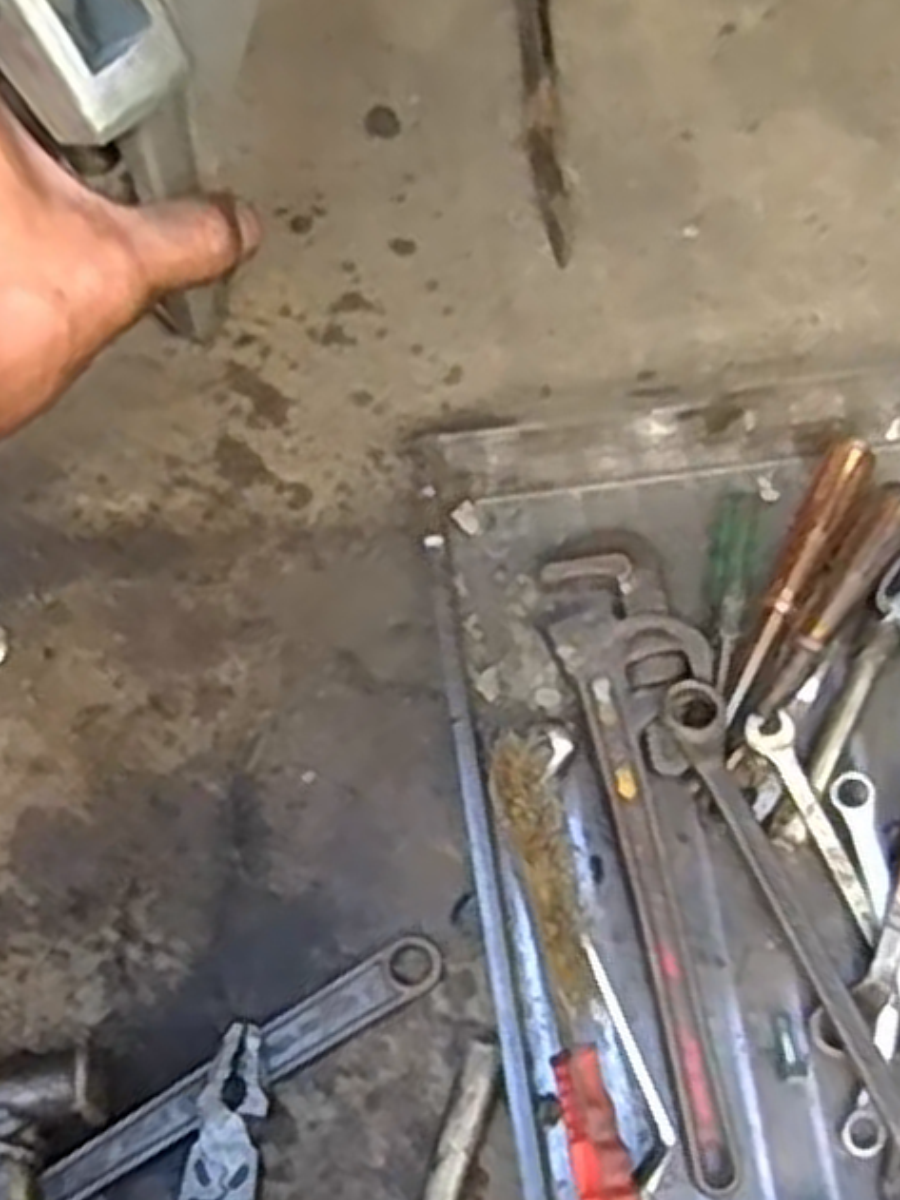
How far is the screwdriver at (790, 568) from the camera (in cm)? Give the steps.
Edges: (863, 440), (723, 722)
Actual size parallel to the image plane ≈ 16.5 cm
Size in pixels = √((863 - 723)² + (722 - 440)²) = 315 px
Focal length ≈ 1440 px
Depth = focal length × actual size / size in pixels = 1440 × 16.5 / 315 = 75.4 cm
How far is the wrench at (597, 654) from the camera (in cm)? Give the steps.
Edges: (568, 549), (735, 1183)
Actual size parallel to the image plane ≈ 32.6 cm
Size in pixels = √((735 - 568)² + (1183 - 549)²) = 656 px
Depth = focal length × actual size / size in pixels = 1440 × 32.6 / 656 = 71.6 cm
